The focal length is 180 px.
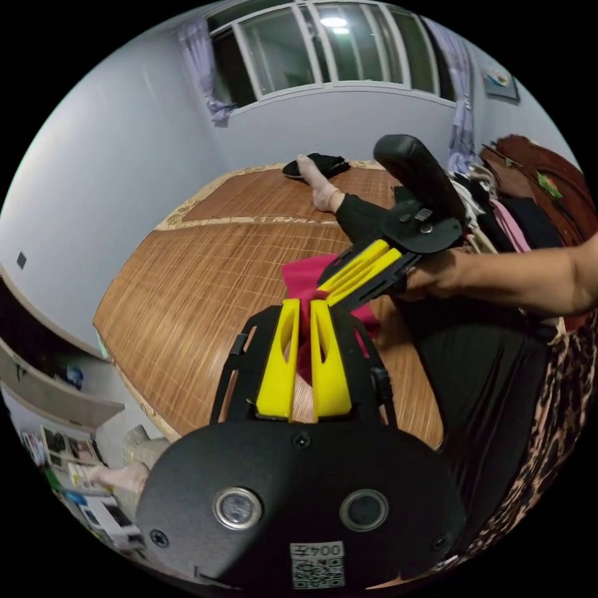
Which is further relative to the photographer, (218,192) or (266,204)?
(218,192)

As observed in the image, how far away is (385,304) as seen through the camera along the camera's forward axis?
0.502 metres

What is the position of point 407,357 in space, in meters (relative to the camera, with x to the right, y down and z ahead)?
(0.293, 0.146, 0.413)

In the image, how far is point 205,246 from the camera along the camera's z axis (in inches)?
32.08

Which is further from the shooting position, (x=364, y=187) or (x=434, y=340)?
(x=364, y=187)

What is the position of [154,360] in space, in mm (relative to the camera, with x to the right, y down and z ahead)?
(-561, 218, 516)

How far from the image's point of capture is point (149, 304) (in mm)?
680

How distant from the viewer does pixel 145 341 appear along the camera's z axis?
1.867 feet

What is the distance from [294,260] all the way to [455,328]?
20.99 inches

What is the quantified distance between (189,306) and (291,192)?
0.866 m

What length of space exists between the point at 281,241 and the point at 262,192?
616mm

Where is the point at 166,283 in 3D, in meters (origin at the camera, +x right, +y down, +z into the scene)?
(-0.669, -0.102, 0.730)

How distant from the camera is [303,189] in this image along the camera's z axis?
971mm

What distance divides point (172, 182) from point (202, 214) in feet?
2.315

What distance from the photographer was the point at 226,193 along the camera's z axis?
1181 millimetres

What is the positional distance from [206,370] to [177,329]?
0.758 ft

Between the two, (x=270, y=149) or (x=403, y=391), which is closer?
(x=403, y=391)

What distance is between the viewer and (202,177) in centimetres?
141.4

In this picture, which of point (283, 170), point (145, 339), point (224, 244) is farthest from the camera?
point (283, 170)

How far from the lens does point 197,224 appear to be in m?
0.985

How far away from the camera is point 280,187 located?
3.394ft

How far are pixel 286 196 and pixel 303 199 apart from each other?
0.128m

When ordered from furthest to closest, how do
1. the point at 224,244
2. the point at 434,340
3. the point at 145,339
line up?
the point at 224,244 → the point at 145,339 → the point at 434,340
